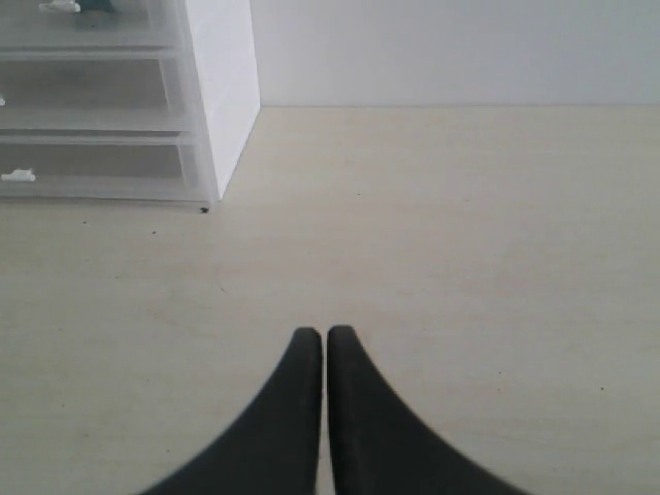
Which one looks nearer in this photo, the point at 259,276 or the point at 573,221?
the point at 259,276

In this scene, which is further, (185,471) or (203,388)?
(203,388)

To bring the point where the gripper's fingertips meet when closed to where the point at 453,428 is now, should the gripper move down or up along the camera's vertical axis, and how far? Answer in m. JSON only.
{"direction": "down", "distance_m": 0.085}

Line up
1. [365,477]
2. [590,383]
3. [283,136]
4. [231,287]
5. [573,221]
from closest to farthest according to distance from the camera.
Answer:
1. [365,477]
2. [590,383]
3. [231,287]
4. [573,221]
5. [283,136]

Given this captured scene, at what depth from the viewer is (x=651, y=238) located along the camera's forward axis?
43.4 centimetres

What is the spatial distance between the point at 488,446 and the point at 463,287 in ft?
0.427

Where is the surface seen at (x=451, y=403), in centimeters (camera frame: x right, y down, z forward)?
(7.4, 10.8, 30.9)

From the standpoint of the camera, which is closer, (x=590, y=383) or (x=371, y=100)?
(x=590, y=383)

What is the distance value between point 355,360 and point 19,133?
46.1cm

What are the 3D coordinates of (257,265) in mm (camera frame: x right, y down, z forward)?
(-59, 33, 419)

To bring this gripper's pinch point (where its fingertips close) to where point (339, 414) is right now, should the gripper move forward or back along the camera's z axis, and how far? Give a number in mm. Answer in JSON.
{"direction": "back", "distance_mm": 37}

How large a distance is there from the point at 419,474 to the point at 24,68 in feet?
1.532

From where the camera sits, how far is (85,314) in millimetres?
380

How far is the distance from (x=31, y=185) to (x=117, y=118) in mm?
119

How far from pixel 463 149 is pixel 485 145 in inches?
1.06

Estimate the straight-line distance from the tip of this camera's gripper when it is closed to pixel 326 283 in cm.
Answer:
27.9

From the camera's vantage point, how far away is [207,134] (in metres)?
0.452

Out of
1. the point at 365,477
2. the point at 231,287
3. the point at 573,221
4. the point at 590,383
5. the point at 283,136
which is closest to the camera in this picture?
the point at 365,477

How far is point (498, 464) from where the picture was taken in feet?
0.911

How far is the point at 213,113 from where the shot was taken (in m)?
0.466

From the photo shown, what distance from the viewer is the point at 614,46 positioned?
0.609 meters

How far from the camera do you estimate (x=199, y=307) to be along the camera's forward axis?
1.250ft

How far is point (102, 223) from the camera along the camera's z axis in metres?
0.475

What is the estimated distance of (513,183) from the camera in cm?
51.4

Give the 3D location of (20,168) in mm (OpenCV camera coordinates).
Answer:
(-286, -53, 476)

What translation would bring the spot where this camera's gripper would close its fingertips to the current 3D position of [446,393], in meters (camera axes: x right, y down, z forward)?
(0.073, 0.072, 0.195)
